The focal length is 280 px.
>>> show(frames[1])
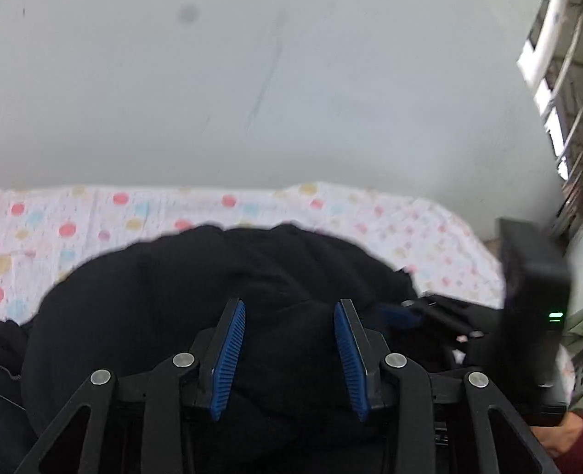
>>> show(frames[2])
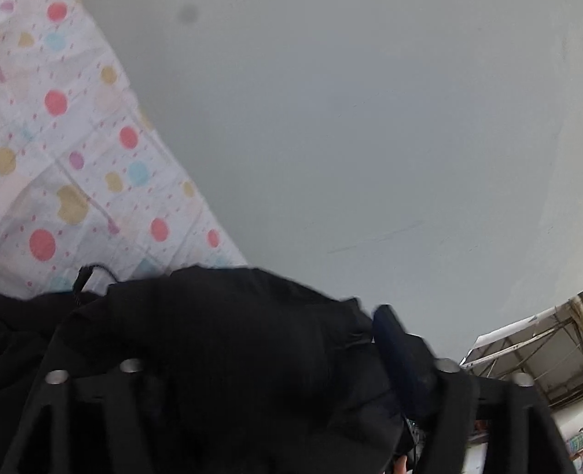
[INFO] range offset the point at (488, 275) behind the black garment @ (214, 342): 19.9 in.
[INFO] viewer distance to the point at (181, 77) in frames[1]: 14.2 in.
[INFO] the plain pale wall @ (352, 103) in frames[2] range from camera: 13.7 in.
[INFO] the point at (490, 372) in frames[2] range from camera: 95.3 in.
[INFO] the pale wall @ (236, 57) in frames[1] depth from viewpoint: 14.7 in.
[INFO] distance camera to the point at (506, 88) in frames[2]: 11.1 in.
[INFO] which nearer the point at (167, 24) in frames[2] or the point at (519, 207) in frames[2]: The point at (167, 24) in frames[2].
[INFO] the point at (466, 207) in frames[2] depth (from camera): 18.3 in.
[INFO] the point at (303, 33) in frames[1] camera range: 15.0 in.
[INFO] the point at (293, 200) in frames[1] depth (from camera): 18.1 in.
